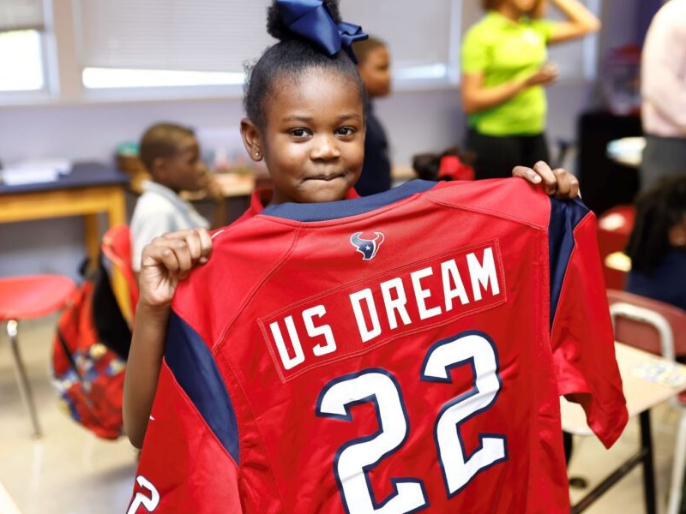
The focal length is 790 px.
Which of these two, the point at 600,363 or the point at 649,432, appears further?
the point at 649,432

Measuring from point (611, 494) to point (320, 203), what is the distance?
1987 millimetres

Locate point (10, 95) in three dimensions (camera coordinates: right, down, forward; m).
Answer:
(-1.75, -0.85, 4.18)

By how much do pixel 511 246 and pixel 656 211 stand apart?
4.74ft

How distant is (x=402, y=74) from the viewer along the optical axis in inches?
211

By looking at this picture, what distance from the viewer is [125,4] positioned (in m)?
4.35

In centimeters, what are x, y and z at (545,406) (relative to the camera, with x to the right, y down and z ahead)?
(32, 24, 125)

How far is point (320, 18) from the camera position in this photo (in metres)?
1.05

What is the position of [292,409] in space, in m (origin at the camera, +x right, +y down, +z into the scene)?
(-0.07, 0.21, 1.09)

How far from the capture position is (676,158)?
10.4ft

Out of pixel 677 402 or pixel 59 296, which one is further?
pixel 59 296

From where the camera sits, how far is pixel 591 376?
4.24 feet

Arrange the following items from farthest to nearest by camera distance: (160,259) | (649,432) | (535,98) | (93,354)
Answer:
(535,98)
(93,354)
(649,432)
(160,259)

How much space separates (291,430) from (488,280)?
0.37m

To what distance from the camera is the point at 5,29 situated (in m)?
4.11

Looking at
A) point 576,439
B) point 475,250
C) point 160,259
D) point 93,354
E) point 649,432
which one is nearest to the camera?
point 160,259

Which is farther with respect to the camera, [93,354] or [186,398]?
[93,354]

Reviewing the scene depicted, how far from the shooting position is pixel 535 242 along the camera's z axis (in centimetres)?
123

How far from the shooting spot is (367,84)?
9.64 feet

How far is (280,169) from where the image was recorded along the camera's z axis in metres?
1.09

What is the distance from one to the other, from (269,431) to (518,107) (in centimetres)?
281

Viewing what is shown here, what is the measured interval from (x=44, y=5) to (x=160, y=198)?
2.18 metres

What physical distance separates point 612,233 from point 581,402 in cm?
216
